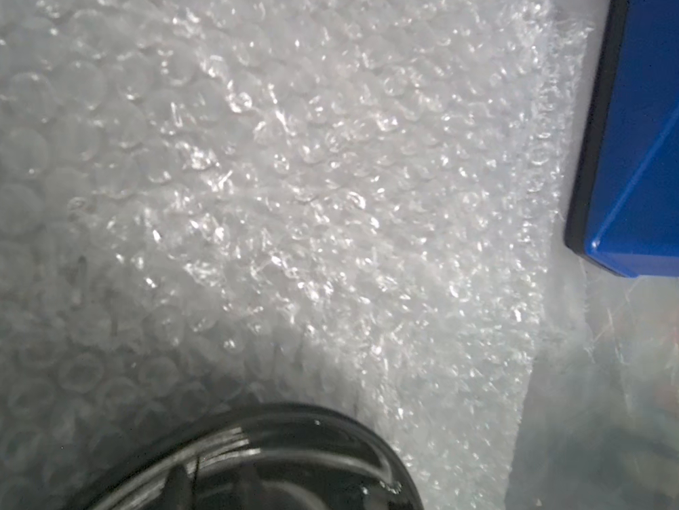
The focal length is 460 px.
Give me the range from the camera to the point at (x=142, y=468). I need it in centimeters. Use a full sentence.
Answer: By my estimate, the point at (x=142, y=468) is 9.5 centimeters from the camera.
Pick the nearer of the point at (x=649, y=327) and the point at (x=603, y=154). Use a full sentence.
Answer: Of the point at (x=649, y=327) and the point at (x=603, y=154), the camera is closer to the point at (x=603, y=154).
Tell me which of the point at (x=41, y=98) and the point at (x=279, y=499) is more distant from the lens. Use a full sentence.
Answer: Between the point at (x=279, y=499) and the point at (x=41, y=98), the one that lies farther from the camera is the point at (x=279, y=499).
Pick the farther one: the point at (x=133, y=484) or the point at (x=352, y=407). Use a full sentence.
Answer: Seen from the camera, of the point at (x=133, y=484) and the point at (x=352, y=407) the further one is the point at (x=352, y=407).
